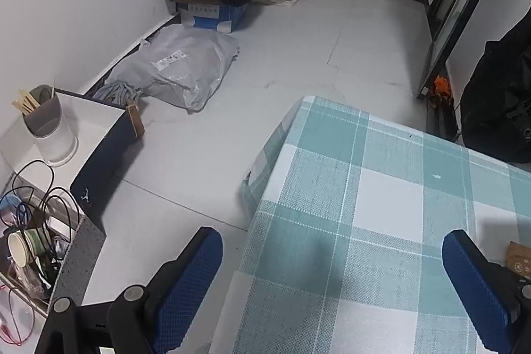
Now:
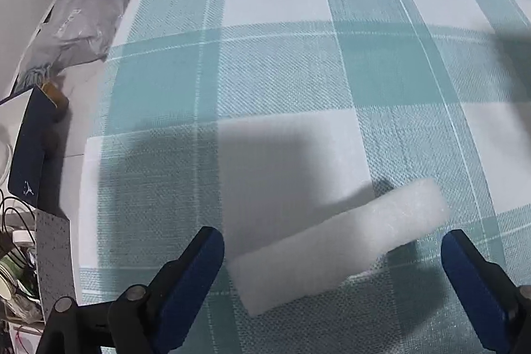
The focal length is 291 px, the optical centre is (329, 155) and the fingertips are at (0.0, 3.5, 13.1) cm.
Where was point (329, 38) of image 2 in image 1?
[416, 259]
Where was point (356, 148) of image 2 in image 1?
[410, 336]
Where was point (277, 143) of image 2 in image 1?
[370, 322]
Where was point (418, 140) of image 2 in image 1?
[445, 338]
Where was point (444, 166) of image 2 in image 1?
out of view
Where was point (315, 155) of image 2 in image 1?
[388, 335]
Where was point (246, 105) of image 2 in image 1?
[358, 295]
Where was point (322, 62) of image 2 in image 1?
[408, 277]
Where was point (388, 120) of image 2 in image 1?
[433, 323]
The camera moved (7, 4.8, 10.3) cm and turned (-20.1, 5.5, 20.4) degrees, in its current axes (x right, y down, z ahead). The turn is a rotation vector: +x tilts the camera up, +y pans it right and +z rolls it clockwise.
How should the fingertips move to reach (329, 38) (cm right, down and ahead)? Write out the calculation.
Same point in image 1: (416, 259)
Lens distortion: too large to triangulate
Estimated depth ≈ 17.3 cm
Right of the camera ≈ 0.0 cm
Down from the camera ≈ -7.3 cm
Offset = (right, down, depth) − fingertips = (0.0, -7.3, 17.3) − (0.0, 3.5, 13.1) = (0.0, -10.8, 4.2) cm
Is that point where the fingertips would close? no
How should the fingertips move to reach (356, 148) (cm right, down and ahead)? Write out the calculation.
Same point in image 1: (410, 336)
Lens distortion: too large to triangulate
Estimated depth ≈ 14.7 cm
Right of the camera = (x − centre x) × depth / focal length = (356 − 329) × 14.7 / 291 = 1.4 cm
Down from the camera = (y − centre y) × depth / focal length = (148 − 155) × 14.7 / 291 = -0.4 cm
Offset = (right, down, depth) − fingertips = (1.4, -0.4, 14.7) − (0.0, 3.5, 13.1) = (1.4, -3.9, 1.6) cm
Is that point where the fingertips would close? no
